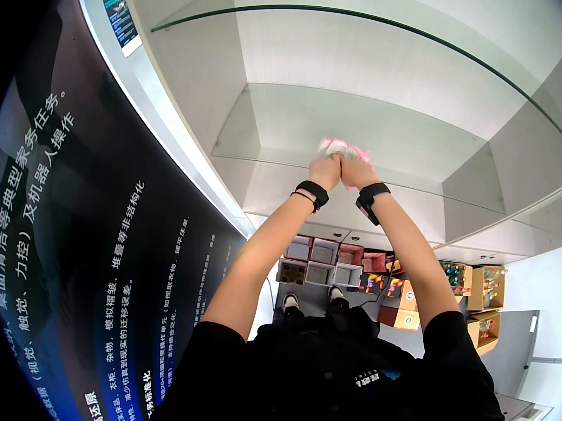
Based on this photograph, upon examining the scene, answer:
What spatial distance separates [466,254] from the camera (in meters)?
1.033

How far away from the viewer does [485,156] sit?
57.0 cm

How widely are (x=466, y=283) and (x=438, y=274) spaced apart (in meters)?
1.573

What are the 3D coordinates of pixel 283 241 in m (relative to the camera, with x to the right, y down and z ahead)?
(0.003, 0.047, 0.330)

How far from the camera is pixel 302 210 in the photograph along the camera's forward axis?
361 millimetres

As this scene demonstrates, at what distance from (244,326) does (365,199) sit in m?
0.281

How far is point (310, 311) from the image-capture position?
1.294 meters

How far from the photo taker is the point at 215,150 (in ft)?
1.929

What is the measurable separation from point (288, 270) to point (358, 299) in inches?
19.22

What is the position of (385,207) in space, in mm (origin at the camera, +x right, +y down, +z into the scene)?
(175, -6, 336)

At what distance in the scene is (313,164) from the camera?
45.3cm

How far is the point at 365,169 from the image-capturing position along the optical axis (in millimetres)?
403

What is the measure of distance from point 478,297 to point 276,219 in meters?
1.782

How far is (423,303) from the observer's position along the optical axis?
0.760 feet

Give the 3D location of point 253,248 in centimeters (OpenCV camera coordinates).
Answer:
(-3.9, 5.4, 30.2)

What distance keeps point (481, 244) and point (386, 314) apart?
30.15 inches

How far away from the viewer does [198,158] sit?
0.517 m

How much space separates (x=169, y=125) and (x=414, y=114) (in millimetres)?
743
